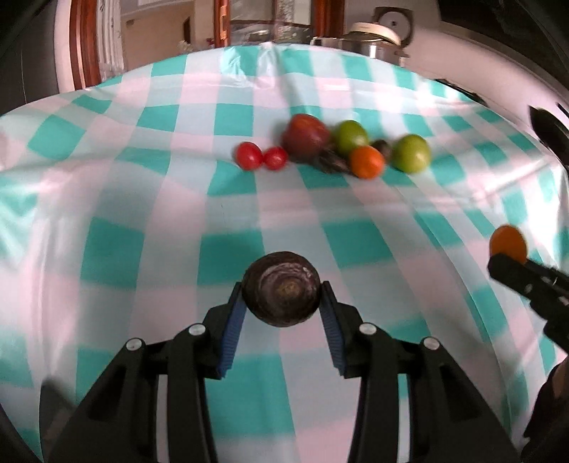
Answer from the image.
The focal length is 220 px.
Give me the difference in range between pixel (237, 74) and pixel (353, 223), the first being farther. 5.5 cm
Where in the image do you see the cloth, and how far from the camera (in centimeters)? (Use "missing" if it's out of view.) (142, 185), 17.2 cm
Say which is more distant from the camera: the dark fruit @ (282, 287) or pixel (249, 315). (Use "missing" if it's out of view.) pixel (249, 315)
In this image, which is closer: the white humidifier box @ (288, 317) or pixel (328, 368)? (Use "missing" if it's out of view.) missing
